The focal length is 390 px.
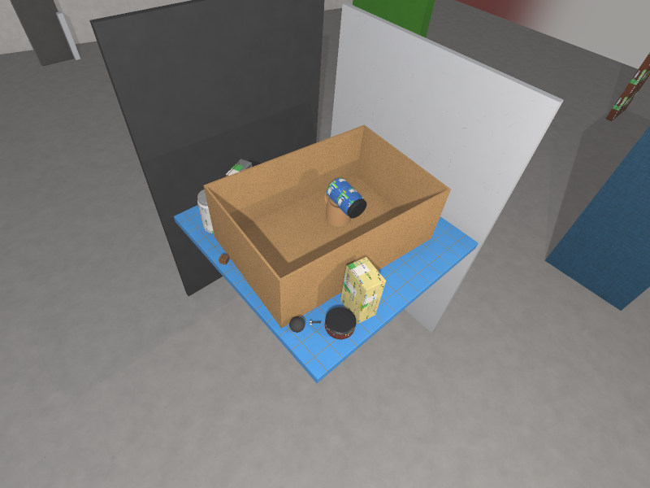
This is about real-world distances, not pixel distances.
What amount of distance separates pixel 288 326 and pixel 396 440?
2.473 ft

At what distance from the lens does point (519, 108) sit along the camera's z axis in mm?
1021

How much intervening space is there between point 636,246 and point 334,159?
143.2cm

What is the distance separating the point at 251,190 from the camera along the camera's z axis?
1234mm

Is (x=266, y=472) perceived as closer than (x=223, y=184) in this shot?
No

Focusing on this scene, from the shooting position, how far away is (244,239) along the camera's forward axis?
1007 mm

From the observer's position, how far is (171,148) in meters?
1.30

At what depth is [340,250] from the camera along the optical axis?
3.270ft

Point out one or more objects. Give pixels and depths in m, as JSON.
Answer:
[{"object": "jar", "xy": [346, 198], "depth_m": 1.214}, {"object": "ball", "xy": [296, 324], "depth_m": 1.044}, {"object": "box", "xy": [362, 289], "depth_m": 0.989}, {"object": "can", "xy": [340, 323], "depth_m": 1.061}]

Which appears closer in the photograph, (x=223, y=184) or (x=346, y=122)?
(x=223, y=184)

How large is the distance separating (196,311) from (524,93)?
1.51m

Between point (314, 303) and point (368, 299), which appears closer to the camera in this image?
point (368, 299)

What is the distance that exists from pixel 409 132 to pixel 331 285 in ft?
2.00

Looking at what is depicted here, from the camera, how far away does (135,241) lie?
6.688 ft

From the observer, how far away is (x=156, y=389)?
61.10 inches

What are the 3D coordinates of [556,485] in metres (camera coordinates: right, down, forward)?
(0.835, 0.873, 1.423)

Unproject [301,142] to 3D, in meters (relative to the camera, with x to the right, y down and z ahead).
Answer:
(-0.105, -0.444, 1.729)

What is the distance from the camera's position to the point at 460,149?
1.22 metres
